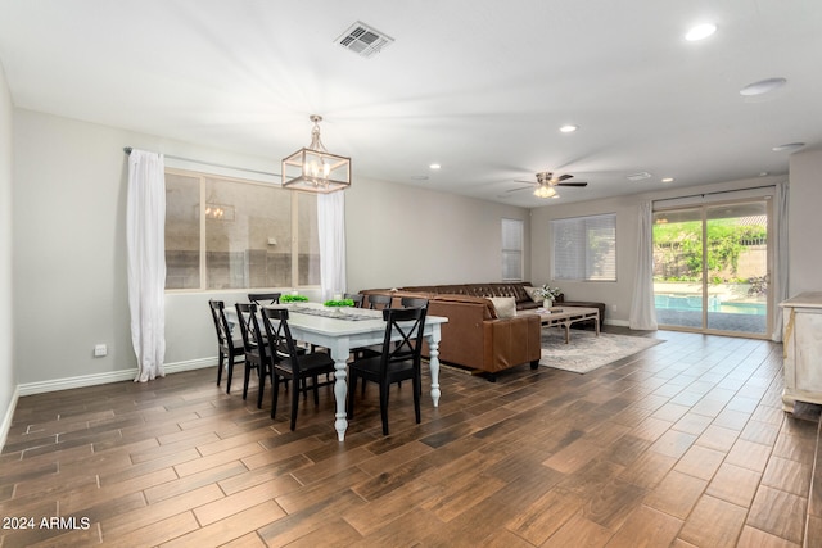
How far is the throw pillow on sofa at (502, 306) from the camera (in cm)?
428.1
